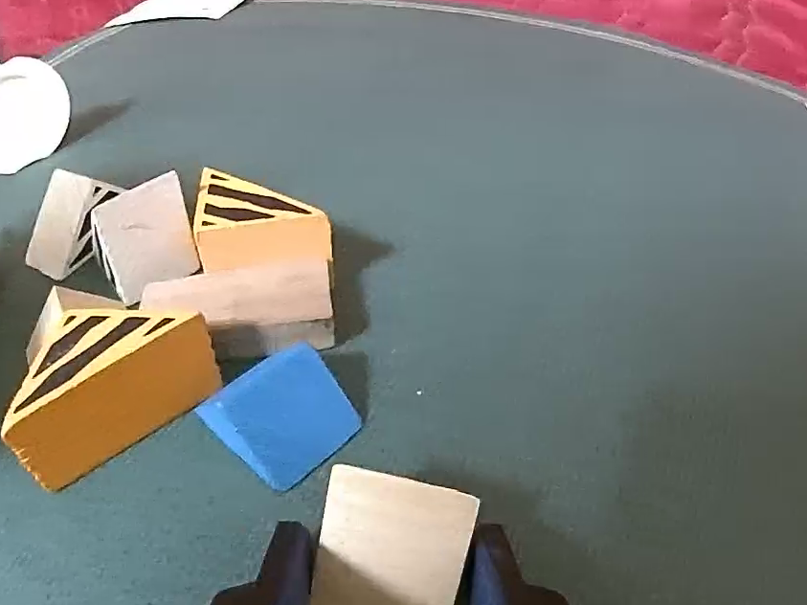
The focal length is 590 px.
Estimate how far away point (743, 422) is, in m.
0.15
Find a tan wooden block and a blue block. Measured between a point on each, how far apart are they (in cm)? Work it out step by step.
Tan wooden block: at (242, 222), depth ≈ 16.7 cm
Blue block: at (285, 413), depth ≈ 14.3 cm
Gap in the image plane ≈ 5.8 cm
Depth gap = 16.7 - 14.3 = 2.4 cm
Distance = sqrt(gap in the image plane^2 + depth gap^2) = sqrt(5.8^2 + 2.4^2) = 6.3 cm
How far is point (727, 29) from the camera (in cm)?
40.7
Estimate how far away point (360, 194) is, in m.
0.23
